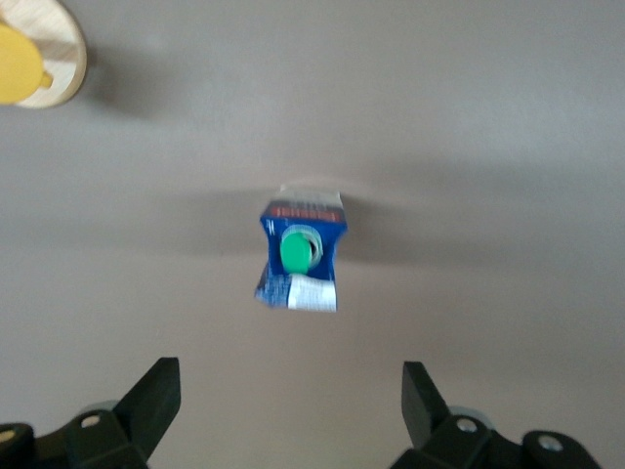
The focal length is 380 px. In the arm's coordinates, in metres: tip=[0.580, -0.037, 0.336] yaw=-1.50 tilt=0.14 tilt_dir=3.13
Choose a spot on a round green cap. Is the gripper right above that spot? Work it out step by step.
Round green cap: pixel (296, 249)
Where the gripper would land: (304, 276)
Offset right in the picture: about -0.005 m
Offset up in the picture: about 0.023 m
Picture right, in the arm's axes = (cos(yaw), sin(yaw)) = (cos(-1.50), sin(-1.50)) = (0.071, -0.997)
Picture up, in the arm's axes = (-sin(yaw), cos(yaw)) = (0.997, 0.071)
Move = offset right * picture right + offset up * picture up = -0.005 * (0.071, -0.997) + 0.023 * (0.997, 0.071) = (0.023, 0.007) m
Target = tip + move = (0.580, -0.037) + (0.023, 0.007) = (0.603, -0.030) m
Distance to move = sqrt(0.023^2 + 0.007^2) = 0.024 m
Lined up (within 0.02 m)? 0.024 >= 0.02, so no
